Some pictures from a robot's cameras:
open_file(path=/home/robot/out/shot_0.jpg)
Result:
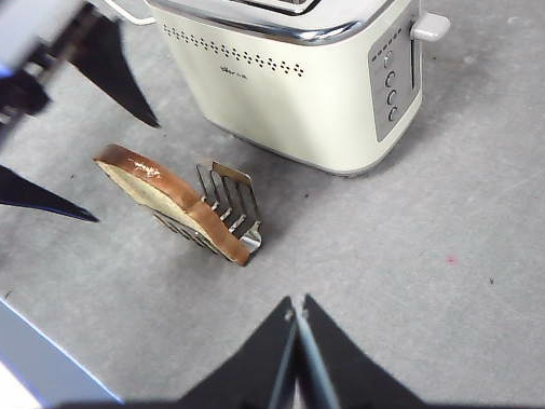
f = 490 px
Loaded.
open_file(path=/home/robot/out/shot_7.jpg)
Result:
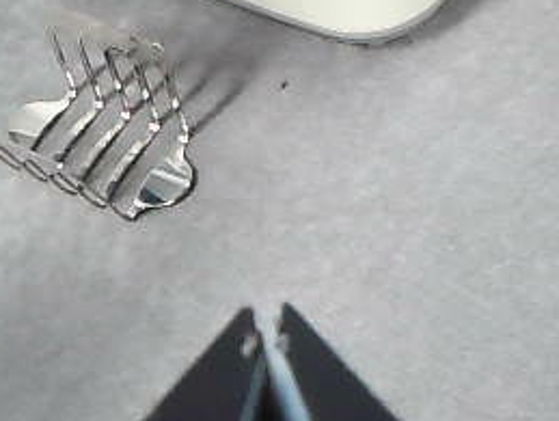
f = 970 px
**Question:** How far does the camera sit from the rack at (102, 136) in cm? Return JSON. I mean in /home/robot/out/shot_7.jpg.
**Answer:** {"value_cm": 50.0}

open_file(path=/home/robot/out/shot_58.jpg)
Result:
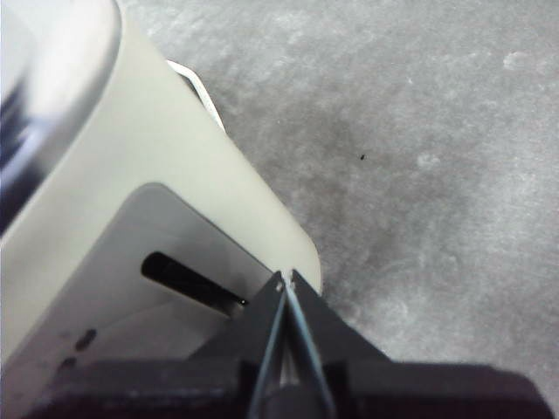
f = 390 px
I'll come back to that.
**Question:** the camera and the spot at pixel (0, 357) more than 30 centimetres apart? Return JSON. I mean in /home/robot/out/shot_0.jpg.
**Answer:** {"value": true}

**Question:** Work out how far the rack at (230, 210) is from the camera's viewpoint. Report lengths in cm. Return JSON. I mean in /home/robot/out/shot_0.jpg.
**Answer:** {"value_cm": 51.0}

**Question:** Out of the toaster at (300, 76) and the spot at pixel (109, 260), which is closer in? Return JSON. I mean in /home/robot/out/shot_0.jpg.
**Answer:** {"value": "toaster at (300, 76)"}

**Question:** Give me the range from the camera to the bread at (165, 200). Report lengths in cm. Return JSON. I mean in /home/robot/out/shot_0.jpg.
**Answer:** {"value_cm": 35.6}

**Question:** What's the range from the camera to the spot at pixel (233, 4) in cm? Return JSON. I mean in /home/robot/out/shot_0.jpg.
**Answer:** {"value_cm": 40.2}

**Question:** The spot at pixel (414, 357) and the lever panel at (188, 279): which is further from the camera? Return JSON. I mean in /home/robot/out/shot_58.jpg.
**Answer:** {"value": "spot at pixel (414, 357)"}

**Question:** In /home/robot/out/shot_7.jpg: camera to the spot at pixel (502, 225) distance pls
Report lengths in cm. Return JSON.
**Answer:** {"value_cm": 42.4}

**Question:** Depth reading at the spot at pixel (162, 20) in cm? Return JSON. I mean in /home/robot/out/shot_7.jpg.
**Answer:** {"value_cm": 53.1}

